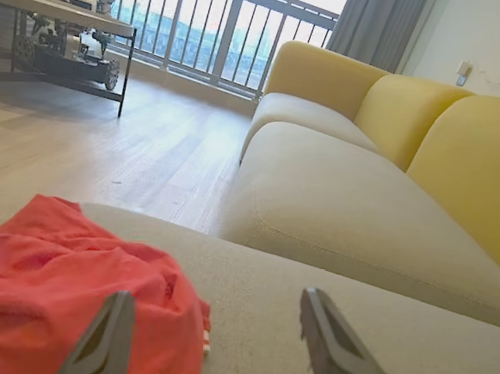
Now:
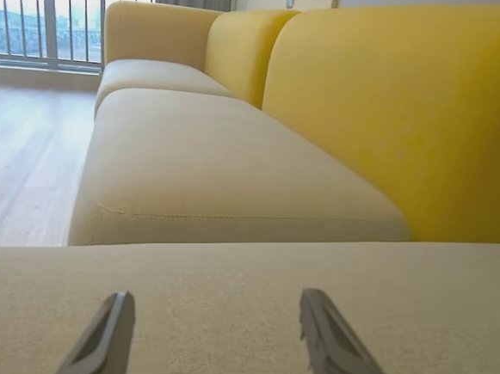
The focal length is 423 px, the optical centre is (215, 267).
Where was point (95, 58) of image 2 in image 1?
[254, 84]
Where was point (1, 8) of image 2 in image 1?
[187, 22]
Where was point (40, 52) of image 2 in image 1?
[207, 68]
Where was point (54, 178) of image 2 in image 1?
[195, 181]
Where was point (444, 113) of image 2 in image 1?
out of view
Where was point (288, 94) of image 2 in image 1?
[439, 167]
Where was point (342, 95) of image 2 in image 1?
[499, 184]
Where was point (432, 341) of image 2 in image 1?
out of view
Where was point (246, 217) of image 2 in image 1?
[385, 268]
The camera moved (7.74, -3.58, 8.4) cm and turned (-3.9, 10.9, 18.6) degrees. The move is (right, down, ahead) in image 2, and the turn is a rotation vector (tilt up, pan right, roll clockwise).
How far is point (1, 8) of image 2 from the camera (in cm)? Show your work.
Same point in image 1: (187, 22)
Lens distortion: too large to triangulate
Depth by eye: about 327.0 cm
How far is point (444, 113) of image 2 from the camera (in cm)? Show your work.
Same point in image 1: out of view, so can't triangulate
Depth by eye: about 70.7 cm
